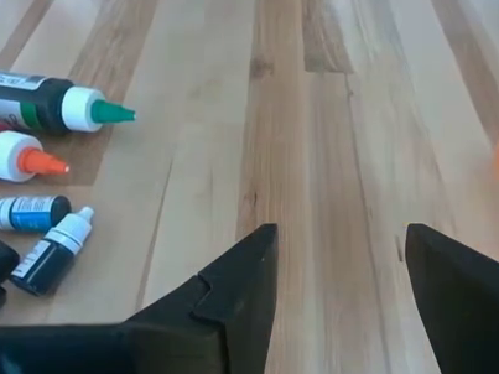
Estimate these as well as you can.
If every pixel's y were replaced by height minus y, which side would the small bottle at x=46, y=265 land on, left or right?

Left

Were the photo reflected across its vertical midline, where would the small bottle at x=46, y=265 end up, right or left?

Right

